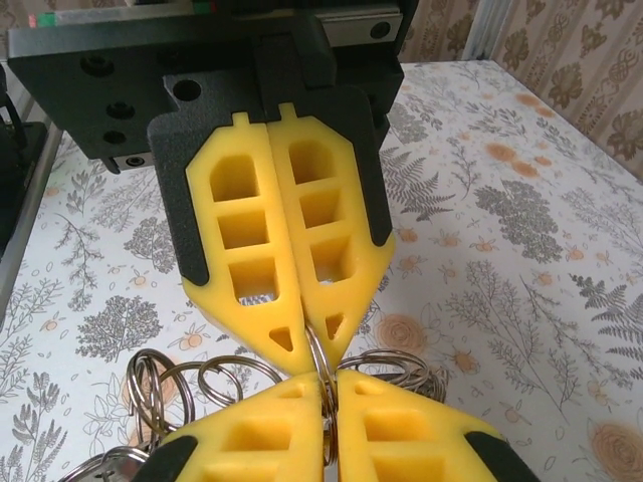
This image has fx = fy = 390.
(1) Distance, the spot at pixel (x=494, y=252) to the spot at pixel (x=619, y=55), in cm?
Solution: 39.1 cm
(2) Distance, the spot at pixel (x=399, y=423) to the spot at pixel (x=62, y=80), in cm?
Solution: 10.3 cm
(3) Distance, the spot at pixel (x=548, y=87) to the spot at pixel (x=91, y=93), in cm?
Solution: 75.6 cm
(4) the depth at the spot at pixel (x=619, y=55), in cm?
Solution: 54.3 cm
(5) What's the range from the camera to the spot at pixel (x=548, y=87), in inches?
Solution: 26.2 in
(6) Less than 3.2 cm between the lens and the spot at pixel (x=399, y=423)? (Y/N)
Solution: N
